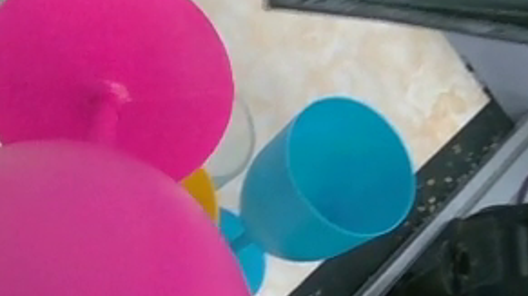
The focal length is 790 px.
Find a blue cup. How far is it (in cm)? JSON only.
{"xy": [343, 182], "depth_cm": 46.1}
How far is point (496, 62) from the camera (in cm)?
81.6
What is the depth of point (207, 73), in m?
0.23
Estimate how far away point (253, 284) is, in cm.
55.9
